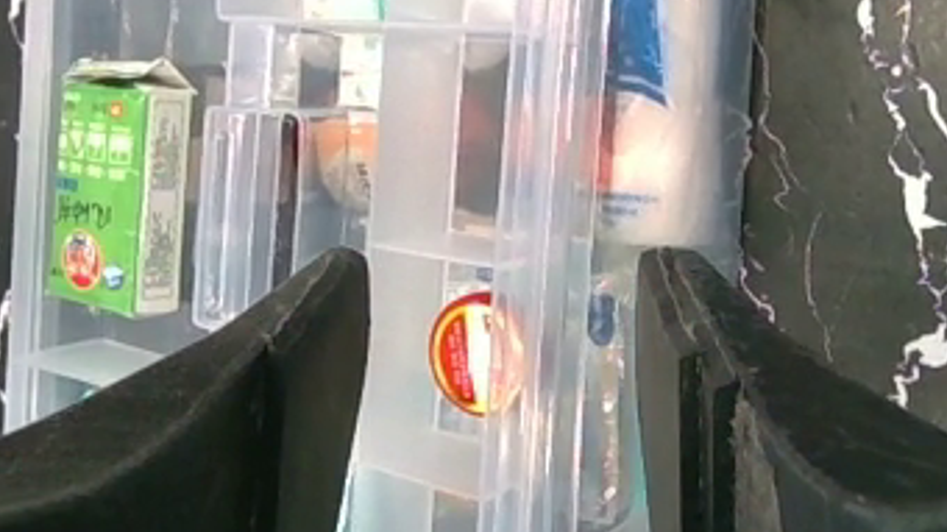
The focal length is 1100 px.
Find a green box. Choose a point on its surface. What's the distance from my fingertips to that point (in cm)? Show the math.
Where the fingertips would meet: at (499, 267), depth ~ 14.9 cm
Green box: at (126, 112), depth ~ 26.6 cm
Ahead = object depth - fingertip depth = 26.6 - 14.9 = 11.7 cm
Right of the fingertips ~ -9.7 cm
Down from the fingertips ~ -2.4 cm
Distance = sqrt(ahead**2 + right**2 + down**2) = sqrt(11.7**2 + (-9.7)**2 + (-2.4)**2) = 15.4 cm
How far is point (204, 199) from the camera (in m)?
0.256
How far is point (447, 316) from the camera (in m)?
0.230
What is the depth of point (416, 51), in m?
0.229
